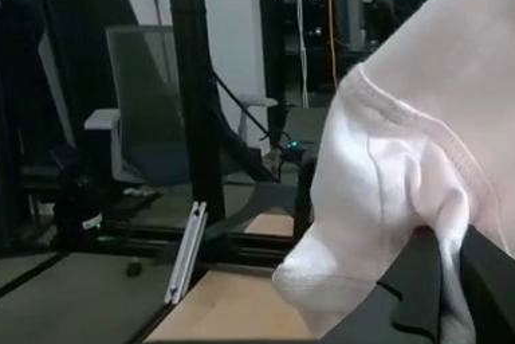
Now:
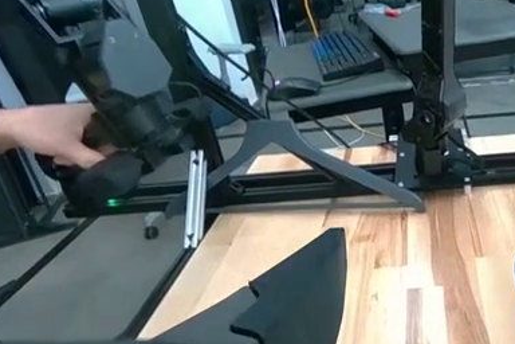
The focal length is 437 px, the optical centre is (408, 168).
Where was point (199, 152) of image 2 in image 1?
[201, 203]
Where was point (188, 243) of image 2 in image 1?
[169, 298]
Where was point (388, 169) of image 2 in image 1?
hidden
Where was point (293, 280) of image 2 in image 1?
on the gripper
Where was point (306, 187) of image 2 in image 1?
hidden
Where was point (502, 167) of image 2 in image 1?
hidden
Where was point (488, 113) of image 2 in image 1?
hidden
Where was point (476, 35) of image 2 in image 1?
hidden
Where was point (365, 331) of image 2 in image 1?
out of view
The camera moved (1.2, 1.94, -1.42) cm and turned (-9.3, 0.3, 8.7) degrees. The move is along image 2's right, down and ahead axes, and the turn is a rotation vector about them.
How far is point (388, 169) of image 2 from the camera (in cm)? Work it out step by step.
In image 1: hidden, so can't triangulate
Depth: about 77.2 cm
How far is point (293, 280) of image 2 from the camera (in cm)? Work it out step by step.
In image 1: it moves with the camera, so can't triangulate
Depth: about 7.5 cm
